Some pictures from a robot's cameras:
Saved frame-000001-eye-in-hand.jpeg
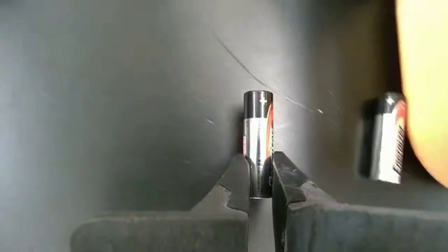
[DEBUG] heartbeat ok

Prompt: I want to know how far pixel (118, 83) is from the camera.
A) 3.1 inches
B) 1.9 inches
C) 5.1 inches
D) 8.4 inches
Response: C) 5.1 inches

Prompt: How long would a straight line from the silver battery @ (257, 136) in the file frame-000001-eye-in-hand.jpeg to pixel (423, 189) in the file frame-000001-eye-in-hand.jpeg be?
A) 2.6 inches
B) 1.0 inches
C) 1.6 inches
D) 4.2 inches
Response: D) 4.2 inches

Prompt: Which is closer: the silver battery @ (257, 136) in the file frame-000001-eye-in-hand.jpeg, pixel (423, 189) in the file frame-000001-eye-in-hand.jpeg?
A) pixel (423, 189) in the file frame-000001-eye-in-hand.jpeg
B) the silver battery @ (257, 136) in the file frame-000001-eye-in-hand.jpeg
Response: B) the silver battery @ (257, 136) in the file frame-000001-eye-in-hand.jpeg

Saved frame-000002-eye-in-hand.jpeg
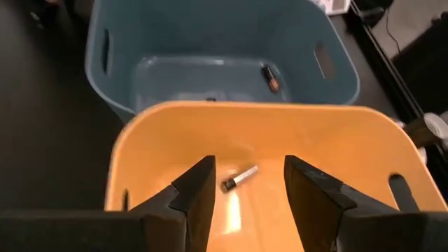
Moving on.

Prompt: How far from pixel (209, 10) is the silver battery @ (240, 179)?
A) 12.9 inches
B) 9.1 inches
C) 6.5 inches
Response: B) 9.1 inches

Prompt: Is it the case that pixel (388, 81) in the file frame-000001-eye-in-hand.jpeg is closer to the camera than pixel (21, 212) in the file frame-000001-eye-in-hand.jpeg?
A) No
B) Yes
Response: A) No

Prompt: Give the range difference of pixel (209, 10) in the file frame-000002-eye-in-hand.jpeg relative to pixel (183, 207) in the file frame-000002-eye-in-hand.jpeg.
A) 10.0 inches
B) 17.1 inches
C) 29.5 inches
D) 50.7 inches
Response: A) 10.0 inches

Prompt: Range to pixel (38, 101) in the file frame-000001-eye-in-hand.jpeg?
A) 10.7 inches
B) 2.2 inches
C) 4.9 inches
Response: C) 4.9 inches

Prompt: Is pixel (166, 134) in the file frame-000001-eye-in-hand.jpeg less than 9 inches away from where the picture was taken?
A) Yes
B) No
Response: A) Yes

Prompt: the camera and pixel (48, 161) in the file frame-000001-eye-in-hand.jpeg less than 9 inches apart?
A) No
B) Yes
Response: B) Yes

